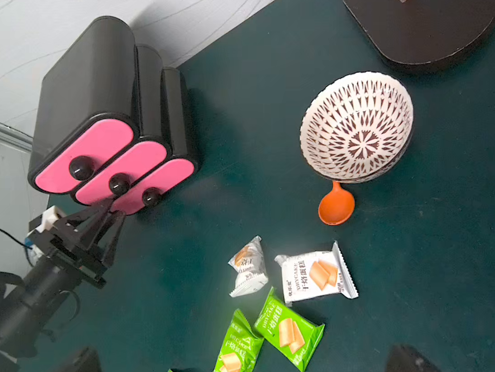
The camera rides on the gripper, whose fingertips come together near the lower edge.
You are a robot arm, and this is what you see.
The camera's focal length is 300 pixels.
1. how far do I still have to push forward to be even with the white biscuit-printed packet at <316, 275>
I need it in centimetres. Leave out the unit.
20.0
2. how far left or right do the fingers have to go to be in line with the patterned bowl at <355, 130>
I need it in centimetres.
14.0 to the right
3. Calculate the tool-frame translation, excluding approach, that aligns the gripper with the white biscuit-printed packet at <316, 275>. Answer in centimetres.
8.8 to the right and 13.4 down
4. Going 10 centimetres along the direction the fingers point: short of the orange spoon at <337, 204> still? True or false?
True.
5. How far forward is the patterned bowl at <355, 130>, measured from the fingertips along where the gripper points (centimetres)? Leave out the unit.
29.0
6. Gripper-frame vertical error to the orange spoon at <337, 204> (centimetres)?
7.8 down
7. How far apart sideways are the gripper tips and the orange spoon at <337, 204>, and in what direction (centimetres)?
11.8 to the right
